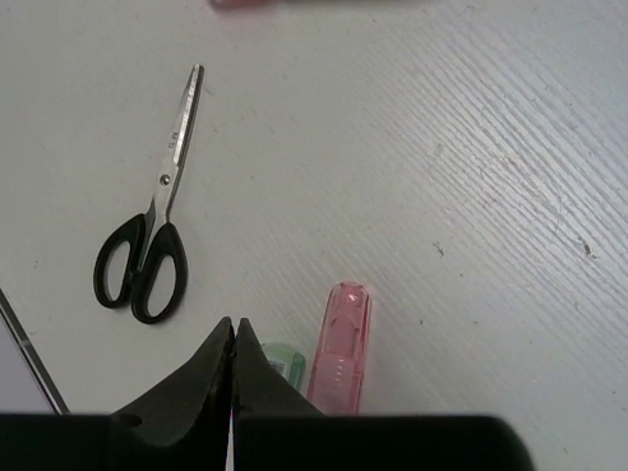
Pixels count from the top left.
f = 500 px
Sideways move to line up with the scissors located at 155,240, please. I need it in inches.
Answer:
Left: 2 in
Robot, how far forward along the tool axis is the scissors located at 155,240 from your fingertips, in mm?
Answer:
124 mm
